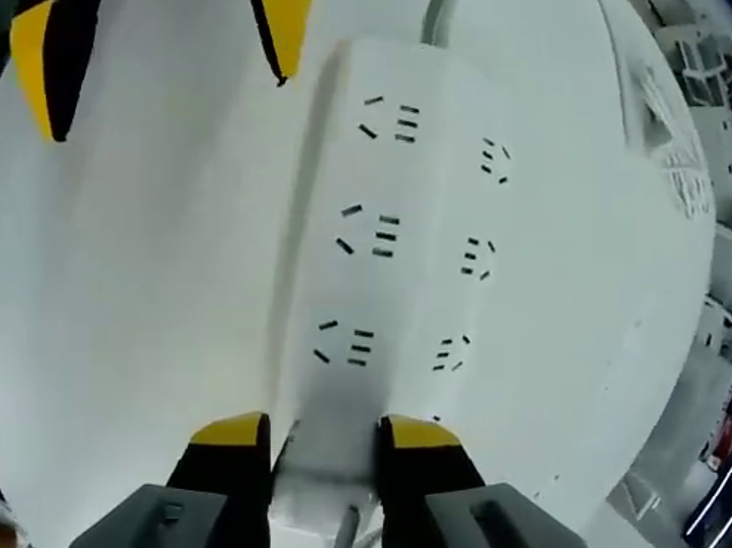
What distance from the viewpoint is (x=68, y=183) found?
9.7 centimetres

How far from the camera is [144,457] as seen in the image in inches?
5.39

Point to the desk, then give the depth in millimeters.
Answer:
[123,269], 117 millimeters

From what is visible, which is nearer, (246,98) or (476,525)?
(476,525)

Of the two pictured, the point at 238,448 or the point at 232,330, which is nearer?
the point at 238,448

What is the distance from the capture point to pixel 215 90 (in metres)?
0.11

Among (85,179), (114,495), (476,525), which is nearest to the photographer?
(476,525)

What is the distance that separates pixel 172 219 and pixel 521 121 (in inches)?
8.07

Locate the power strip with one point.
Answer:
[397,247]

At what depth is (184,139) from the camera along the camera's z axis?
11.5cm

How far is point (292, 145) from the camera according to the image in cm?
13.1

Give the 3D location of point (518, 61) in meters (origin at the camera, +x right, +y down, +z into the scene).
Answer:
(0.107, -0.141, 0.156)

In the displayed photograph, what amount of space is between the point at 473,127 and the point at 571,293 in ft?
0.52

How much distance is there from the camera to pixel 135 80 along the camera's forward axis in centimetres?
9.9

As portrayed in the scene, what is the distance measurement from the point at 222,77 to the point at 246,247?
8.4 cm

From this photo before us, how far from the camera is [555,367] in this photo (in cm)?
22.2

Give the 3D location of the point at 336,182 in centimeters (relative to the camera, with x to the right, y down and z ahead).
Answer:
(-1.1, -3.7, 12.3)

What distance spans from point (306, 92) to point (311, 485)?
6.57 inches

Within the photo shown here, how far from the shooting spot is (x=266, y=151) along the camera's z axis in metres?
0.13
